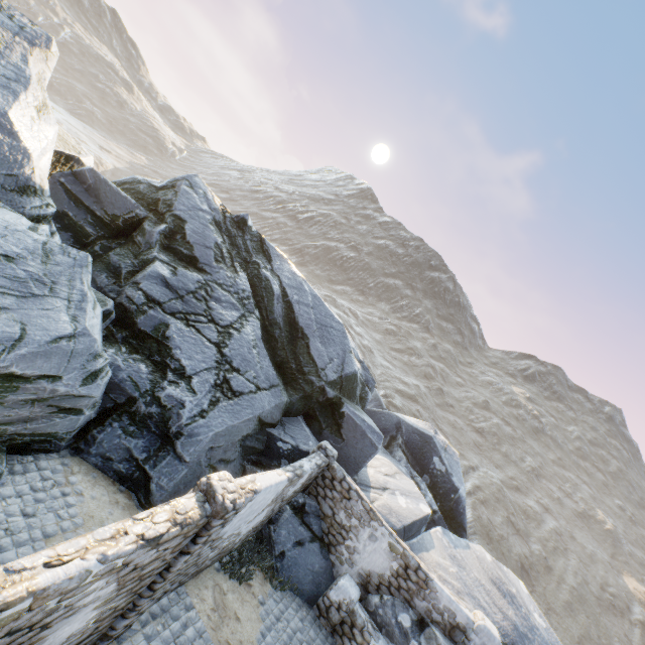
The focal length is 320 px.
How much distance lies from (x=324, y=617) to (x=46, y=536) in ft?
24.6

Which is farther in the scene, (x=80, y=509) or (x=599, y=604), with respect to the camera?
(x=599, y=604)

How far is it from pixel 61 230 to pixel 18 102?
4.47 metres

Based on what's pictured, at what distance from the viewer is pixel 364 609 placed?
938cm

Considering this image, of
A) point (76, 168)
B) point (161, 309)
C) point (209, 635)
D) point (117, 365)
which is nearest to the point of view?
point (209, 635)

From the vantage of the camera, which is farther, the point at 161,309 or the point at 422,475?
the point at 422,475

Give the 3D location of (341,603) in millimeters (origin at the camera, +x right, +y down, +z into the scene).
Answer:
(528, 7955, 9141)

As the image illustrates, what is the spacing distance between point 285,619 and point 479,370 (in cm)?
8154

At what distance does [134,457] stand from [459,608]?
32.3 ft

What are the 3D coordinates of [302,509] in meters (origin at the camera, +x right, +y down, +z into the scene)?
(-0.64, 6.05, 10.43)

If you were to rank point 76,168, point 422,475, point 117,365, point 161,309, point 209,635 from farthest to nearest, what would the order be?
1. point 422,475
2. point 76,168
3. point 161,309
4. point 117,365
5. point 209,635

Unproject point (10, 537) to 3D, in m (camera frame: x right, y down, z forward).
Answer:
(-5.47, 3.77, 5.66)

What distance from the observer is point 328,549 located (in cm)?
1031

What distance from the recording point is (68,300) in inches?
279

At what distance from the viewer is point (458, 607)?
9117 millimetres

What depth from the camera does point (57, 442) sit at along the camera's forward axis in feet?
24.4

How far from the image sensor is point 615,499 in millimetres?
63531

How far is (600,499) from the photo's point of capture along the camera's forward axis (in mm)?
59469

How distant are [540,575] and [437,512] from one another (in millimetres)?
27115

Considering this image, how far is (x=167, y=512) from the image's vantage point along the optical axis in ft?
15.2

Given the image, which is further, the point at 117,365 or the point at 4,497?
the point at 117,365

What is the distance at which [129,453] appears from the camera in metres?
8.12

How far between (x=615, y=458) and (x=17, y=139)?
114 metres
